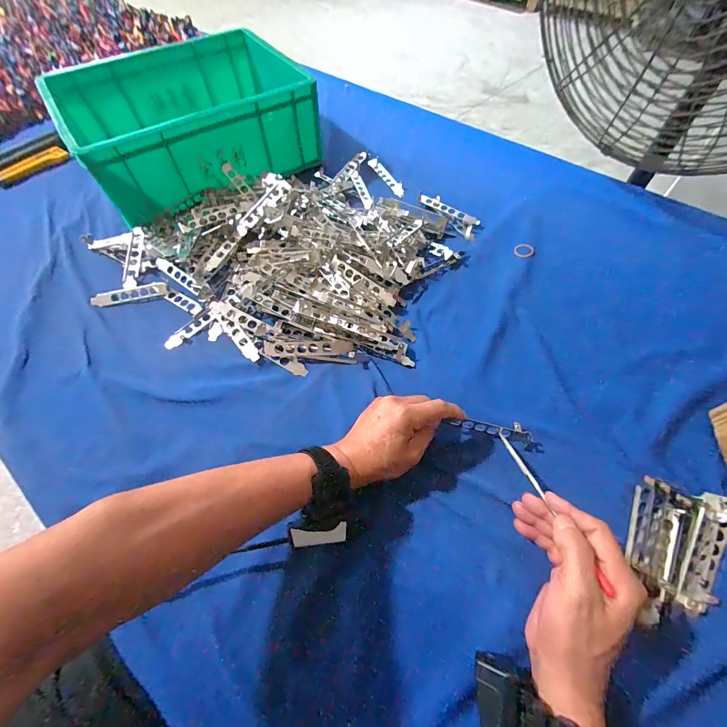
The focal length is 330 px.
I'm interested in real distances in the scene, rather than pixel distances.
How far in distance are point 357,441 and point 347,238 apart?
1.114ft

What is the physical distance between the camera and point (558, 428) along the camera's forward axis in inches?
16.01

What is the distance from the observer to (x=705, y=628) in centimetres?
30.3

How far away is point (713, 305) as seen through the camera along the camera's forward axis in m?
0.505

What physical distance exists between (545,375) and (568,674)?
0.301 m

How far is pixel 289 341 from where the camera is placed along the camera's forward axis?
0.460m

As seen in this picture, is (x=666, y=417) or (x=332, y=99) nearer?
(x=666, y=417)

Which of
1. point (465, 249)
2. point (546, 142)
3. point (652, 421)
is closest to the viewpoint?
point (652, 421)

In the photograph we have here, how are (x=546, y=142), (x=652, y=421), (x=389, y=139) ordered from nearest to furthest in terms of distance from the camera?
(x=652, y=421), (x=389, y=139), (x=546, y=142)

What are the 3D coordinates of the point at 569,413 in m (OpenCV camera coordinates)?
(0.254, 0.061, 0.412)

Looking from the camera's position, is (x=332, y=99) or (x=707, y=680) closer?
(x=707, y=680)

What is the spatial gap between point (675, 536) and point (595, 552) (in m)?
0.139

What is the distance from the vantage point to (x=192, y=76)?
713 mm

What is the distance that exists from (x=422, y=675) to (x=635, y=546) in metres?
0.244

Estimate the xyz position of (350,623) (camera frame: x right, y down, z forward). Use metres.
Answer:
(-0.012, 0.252, 0.326)

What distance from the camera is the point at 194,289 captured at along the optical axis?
52.5 cm

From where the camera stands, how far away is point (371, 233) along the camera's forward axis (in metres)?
0.538

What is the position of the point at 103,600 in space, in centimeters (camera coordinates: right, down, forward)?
(-14.5, 13.2, 18.7)

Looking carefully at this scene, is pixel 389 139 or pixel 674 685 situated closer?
pixel 674 685

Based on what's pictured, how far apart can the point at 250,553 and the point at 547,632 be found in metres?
0.274

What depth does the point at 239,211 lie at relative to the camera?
0.565m

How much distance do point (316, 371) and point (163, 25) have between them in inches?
53.37

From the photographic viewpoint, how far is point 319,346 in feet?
1.494
